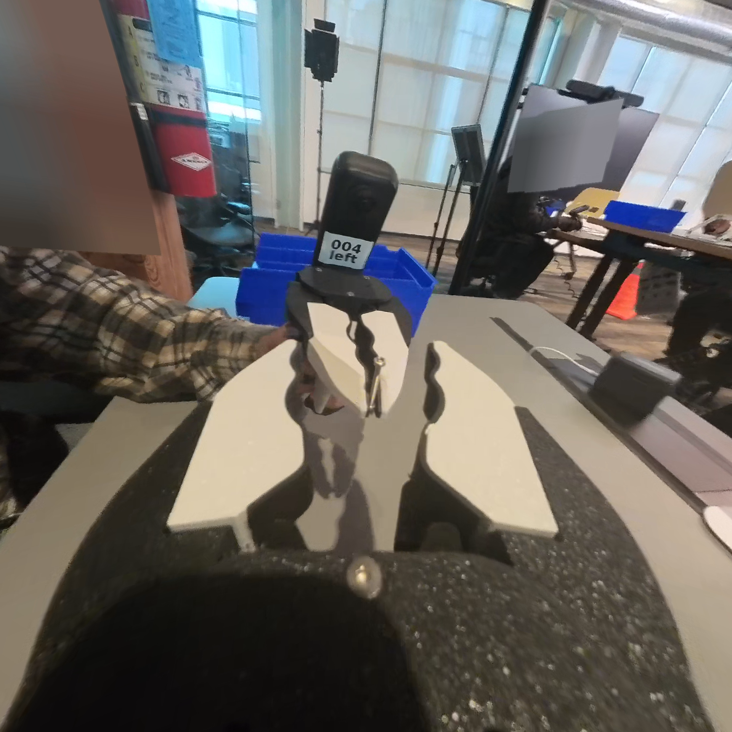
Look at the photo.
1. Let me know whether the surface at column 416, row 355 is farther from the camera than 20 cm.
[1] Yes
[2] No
[1]
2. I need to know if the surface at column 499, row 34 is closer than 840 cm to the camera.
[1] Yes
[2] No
[1]
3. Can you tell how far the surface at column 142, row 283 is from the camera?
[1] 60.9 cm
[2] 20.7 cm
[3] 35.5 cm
[3]
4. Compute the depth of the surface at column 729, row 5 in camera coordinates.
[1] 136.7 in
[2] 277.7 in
[1]
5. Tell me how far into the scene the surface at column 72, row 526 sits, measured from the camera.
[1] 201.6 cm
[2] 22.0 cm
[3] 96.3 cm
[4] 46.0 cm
[2]
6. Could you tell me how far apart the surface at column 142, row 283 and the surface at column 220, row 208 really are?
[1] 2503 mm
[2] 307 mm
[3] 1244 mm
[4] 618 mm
[1]
